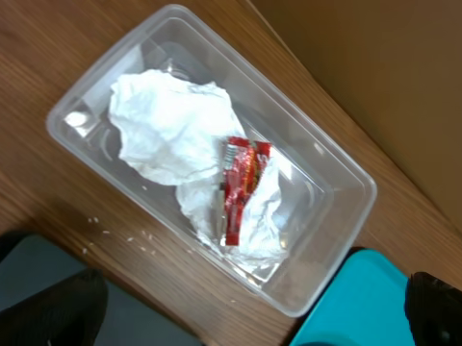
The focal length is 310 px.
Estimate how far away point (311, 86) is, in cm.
48.9
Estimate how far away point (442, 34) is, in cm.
32.4
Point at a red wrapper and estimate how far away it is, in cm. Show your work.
Position in the image: (247, 153)
Endpoints: (229, 245), (249, 140)
Size in pixels = sqrt((249 - 229)^2 + (245 - 140)^2) = 107 px
Actual size: about 13.5 cm
Depth = focal length * actual size / size in pixels = 310 * 13.5 / 107 = 39.1 cm
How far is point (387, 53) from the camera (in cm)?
38.4
